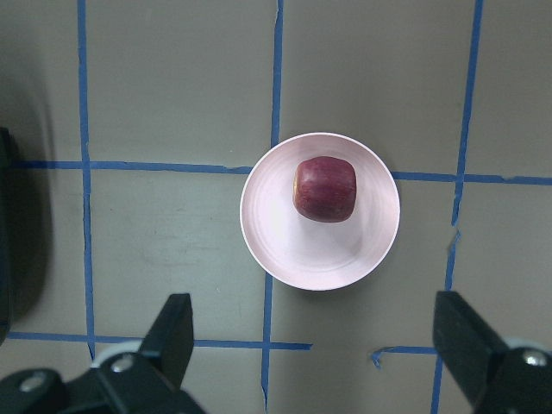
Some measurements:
Prompt: Need the left-right offset of the dark-red apple wrt the fingertips.
Response: 27mm right

Prompt: How big is the gap between the gripper tips and the small pink bowl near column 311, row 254?
Response: 367mm

